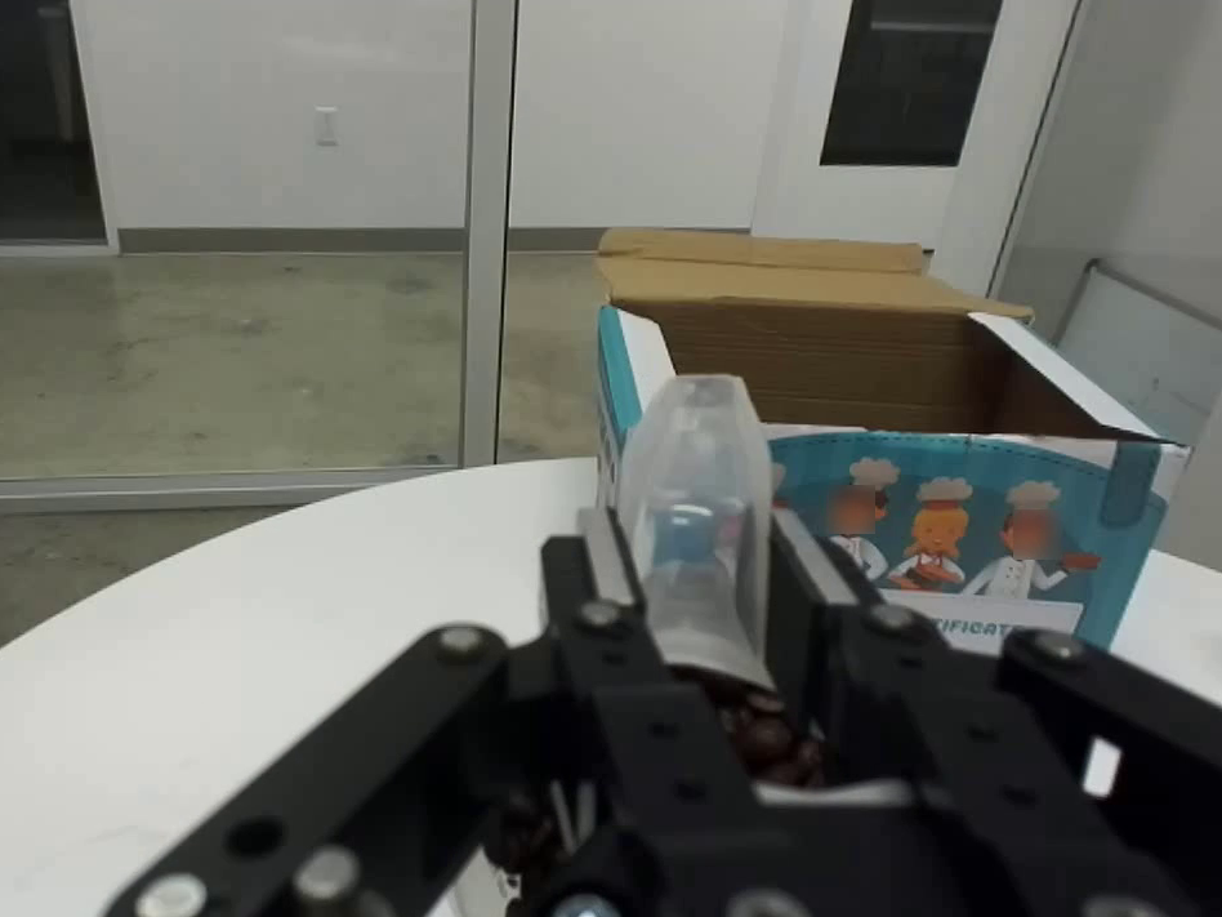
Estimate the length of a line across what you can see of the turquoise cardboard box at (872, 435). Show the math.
Actual size: about 26.3 cm
Endpoints: (599, 324), (1148, 548)
Apparent size = sqrt((1148 - 599)^2 + (548 - 324)^2) = 593 px
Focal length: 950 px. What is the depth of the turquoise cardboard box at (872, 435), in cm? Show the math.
Depth = focal length * actual size / apparent size = 950 * 26.3 / 593 = 42.1 cm
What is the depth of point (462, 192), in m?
1.665
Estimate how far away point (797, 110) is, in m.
2.503
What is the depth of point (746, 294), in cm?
53.6
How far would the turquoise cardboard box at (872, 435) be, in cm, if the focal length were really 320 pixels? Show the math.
Depth = focal length * actual size / apparent size = 320 * 26.3 / 593 = 14.2 cm
